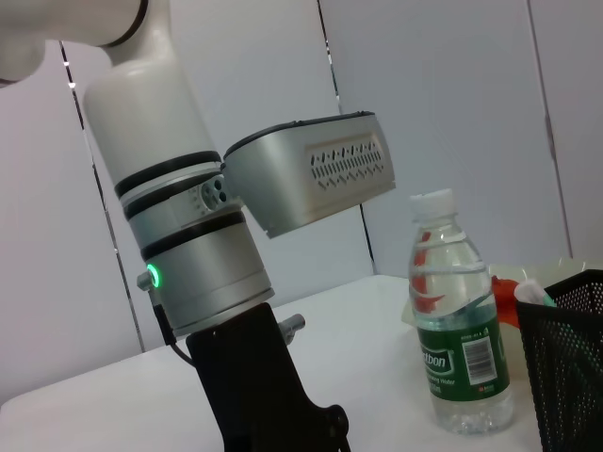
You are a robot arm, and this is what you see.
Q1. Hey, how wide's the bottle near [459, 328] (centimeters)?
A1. approx. 6.0 centimeters

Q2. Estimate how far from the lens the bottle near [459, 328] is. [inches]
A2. approx. 16.0 inches

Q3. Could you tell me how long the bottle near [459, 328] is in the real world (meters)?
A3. approx. 0.178 meters

